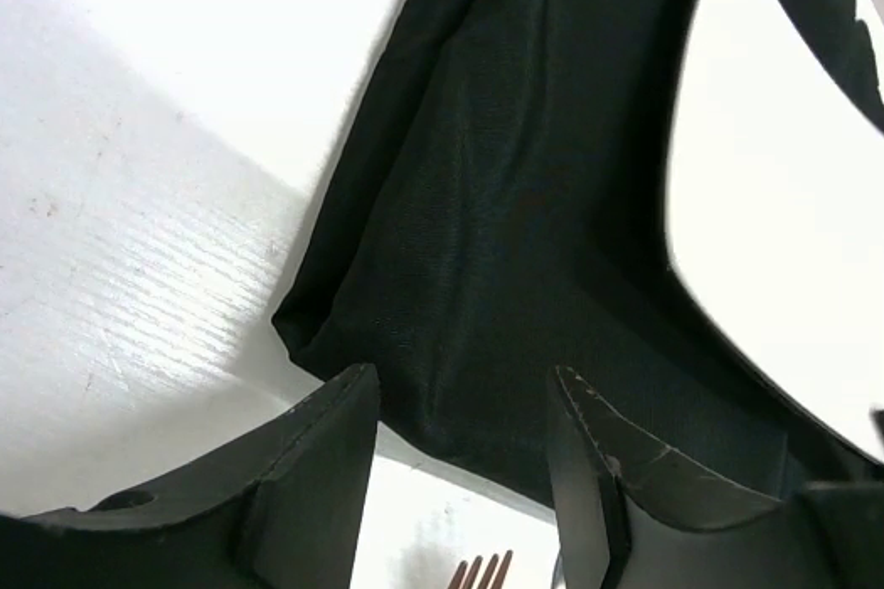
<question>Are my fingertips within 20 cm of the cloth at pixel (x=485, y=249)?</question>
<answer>yes</answer>
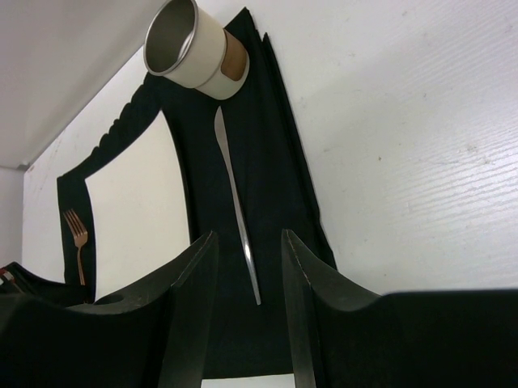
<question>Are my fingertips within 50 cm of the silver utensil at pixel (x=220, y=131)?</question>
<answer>yes</answer>
